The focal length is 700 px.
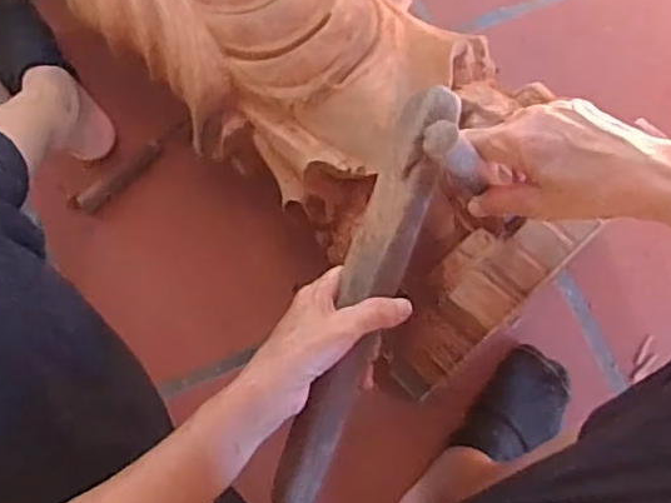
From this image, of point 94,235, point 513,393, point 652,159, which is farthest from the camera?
point 94,235

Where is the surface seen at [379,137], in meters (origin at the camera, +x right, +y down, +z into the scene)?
(0.038, -0.098, 0.602)

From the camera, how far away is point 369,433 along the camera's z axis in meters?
0.71

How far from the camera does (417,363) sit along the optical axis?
1.901 feet

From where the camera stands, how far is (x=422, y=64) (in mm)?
629

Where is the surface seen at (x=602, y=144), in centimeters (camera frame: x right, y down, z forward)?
(15.6, -6.3, 41.2)

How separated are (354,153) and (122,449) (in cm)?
30.5

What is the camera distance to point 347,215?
62.2cm

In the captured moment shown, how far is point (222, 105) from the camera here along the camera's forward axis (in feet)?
2.17

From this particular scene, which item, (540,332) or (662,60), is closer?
(540,332)

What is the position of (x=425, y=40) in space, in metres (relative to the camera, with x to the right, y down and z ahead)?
(0.083, -0.195, 0.650)

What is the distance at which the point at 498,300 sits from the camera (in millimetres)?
537

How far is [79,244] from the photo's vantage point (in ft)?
2.62

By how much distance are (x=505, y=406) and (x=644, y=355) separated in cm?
17.2

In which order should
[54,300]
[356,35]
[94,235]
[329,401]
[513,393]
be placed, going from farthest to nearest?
[94,235]
[513,393]
[356,35]
[329,401]
[54,300]

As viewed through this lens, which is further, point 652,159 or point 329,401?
point 329,401

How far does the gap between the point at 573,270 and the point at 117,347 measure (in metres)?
0.51

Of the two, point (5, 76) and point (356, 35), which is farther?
point (5, 76)

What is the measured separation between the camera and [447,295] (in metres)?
0.55

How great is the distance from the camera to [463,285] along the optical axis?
1.787 feet

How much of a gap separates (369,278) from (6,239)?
0.25 metres

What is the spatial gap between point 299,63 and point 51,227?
13.94 inches

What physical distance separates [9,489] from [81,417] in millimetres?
58
